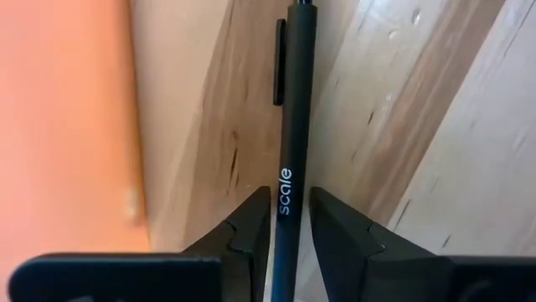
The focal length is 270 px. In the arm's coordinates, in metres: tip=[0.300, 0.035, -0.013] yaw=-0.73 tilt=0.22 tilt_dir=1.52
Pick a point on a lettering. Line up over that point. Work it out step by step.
Lettering: at (285, 192)
Going straight down, the gripper lands at: (294, 200)
Error right in the picture ≈ -0.002 m
Error up in the picture ≈ 0.007 m
Picture right, in the arm's axes = (cos(yaw), sin(yaw)) = (cos(-0.73), sin(-0.73)) = (0.745, -0.667)
Picture up, in the arm's axes = (-sin(yaw), cos(yaw)) = (0.667, 0.745)
Move = error right · picture right + error up · picture up = -0.002 · (0.745, -0.667) + 0.007 · (0.667, 0.745) = (0.003, 0.007) m
Target = tip + move = (0.300, 0.035) + (0.003, 0.007) = (0.303, 0.042) m
Length of the move = √(0.003² + 0.007²) = 0.008 m
Lined up before the move (within 0.02 m)? 0.008 < 0.02, so yes
